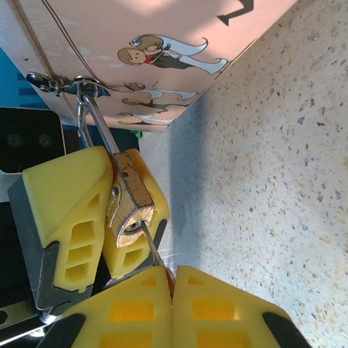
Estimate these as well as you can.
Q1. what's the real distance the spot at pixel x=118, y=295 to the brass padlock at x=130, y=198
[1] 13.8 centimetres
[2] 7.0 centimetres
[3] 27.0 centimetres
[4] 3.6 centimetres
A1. [4] 3.6 centimetres

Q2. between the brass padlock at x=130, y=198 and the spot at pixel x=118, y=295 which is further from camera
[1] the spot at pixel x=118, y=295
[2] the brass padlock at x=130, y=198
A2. [2] the brass padlock at x=130, y=198

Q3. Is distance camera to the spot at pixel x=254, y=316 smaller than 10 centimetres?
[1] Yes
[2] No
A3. [1] Yes

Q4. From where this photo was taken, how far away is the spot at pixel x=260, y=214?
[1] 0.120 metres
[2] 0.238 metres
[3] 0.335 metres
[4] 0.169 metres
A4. [4] 0.169 metres

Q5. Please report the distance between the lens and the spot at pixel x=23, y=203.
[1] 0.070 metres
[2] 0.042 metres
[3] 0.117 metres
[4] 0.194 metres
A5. [3] 0.117 metres

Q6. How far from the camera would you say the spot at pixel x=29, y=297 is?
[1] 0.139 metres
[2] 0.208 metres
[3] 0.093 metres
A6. [1] 0.139 metres

